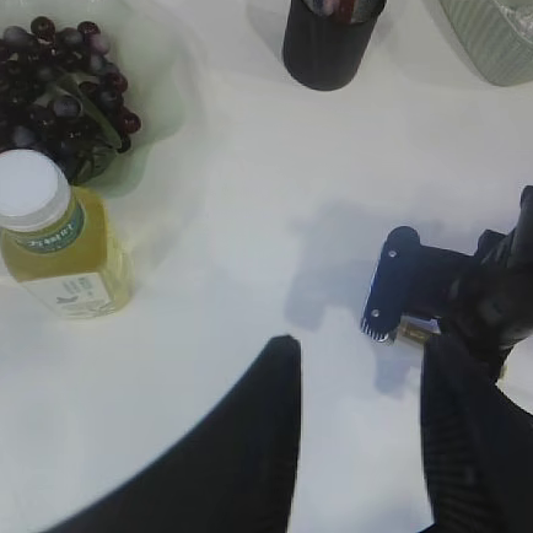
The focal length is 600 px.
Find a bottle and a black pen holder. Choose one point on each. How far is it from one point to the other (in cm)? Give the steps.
Bottle: pixel (63, 253), depth ≈ 36.1 cm
Black pen holder: pixel (322, 47), depth ≈ 54.7 cm
Gap across the image ≈ 22.7 cm
Depth gap = 54.7 - 36.1 = 18.6 cm
Total distance = √(gap across the image² + depth gap²) = √(22.7² + 18.6²) = 29.3 cm
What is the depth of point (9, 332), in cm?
47.3
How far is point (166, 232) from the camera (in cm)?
52.5
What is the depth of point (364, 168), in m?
0.587
